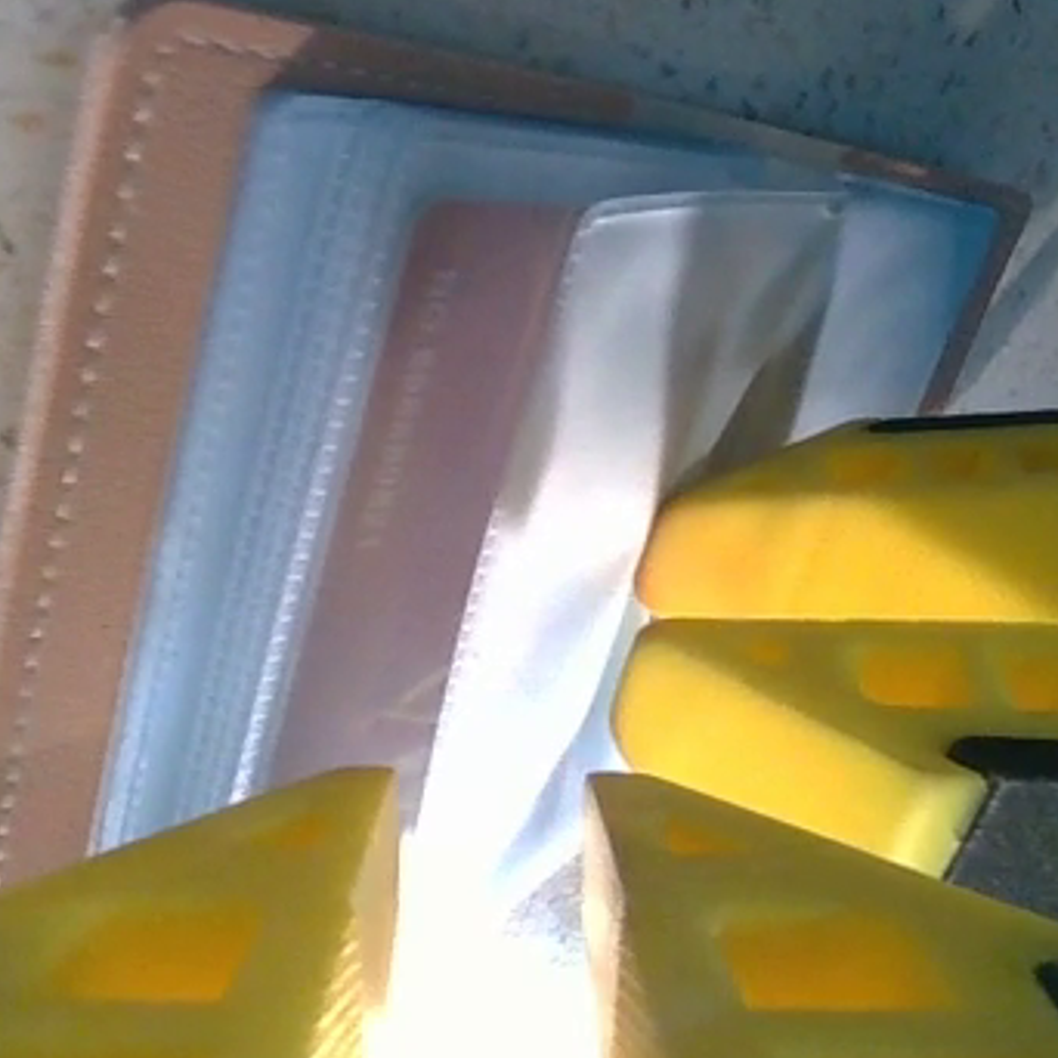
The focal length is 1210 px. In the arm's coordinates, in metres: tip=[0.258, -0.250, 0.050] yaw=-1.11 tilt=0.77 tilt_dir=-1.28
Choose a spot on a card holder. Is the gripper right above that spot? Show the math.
Card holder: at (57, 459)
Going straight down, the gripper lands at: (247, 611)
Error right in the picture ≈ -0.013 m
Error up in the picture ≈ 0.022 m
Picture right, in the arm's axes = (cos(yaw), sin(yaw)) = (cos(-1.11), sin(-1.11)) = (0.445, -0.896)
Picture up, in the arm's axes = (-sin(yaw), cos(yaw)) = (0.896, 0.445)
Move = error right × picture right + error up × picture up = -0.013 × (0.445, -0.896) + 0.022 × (0.896, 0.445) = (0.014, 0.021) m
New position = tip + move = (0.258, -0.250) + (0.014, 0.021) = (0.272, -0.229) m
Length of the move = √(0.014² + 0.021²) = 0.025 m
Lined up (within 0.02 m)? 0.025 ≥ 0.02, so no
